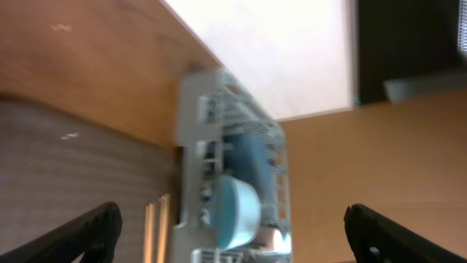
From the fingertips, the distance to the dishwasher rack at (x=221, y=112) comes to 0.377 metres.
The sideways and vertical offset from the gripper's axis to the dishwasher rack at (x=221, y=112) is 0.028 metres to the left and 0.098 metres down.
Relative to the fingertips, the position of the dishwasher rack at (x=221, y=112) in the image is higher.
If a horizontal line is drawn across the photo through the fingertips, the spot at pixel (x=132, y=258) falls below it.
